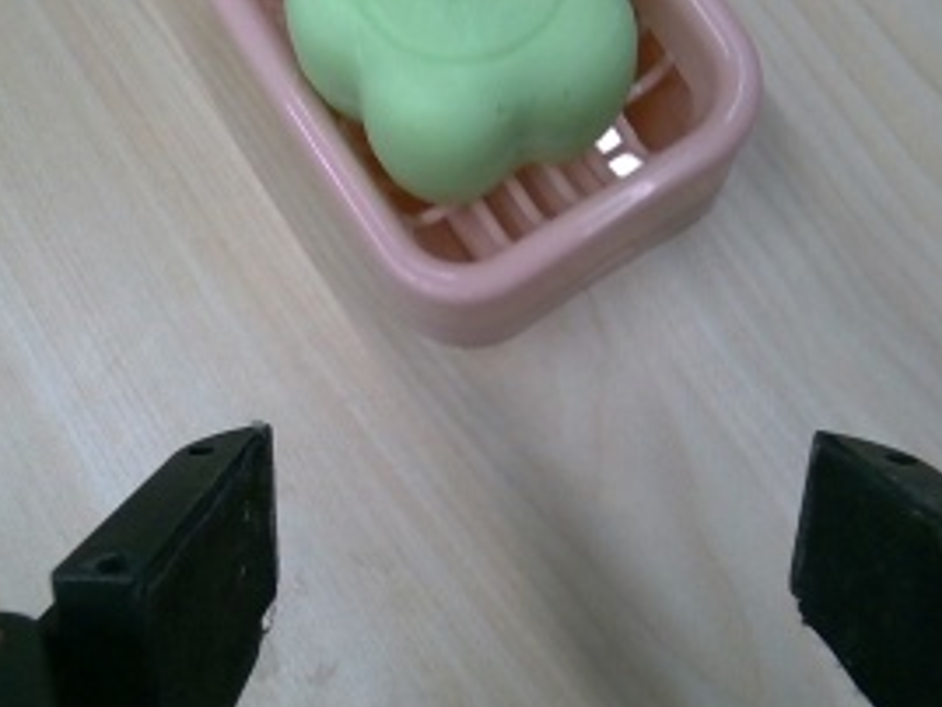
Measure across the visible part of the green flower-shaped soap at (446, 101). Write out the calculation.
True span ≈ 5.5 cm
Edge pixels: (327, 101), (625, 101)
Span in the image = 625 − 327 = 298 px
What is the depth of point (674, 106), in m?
0.157
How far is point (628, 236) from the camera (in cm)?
15.3
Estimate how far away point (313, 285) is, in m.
0.176
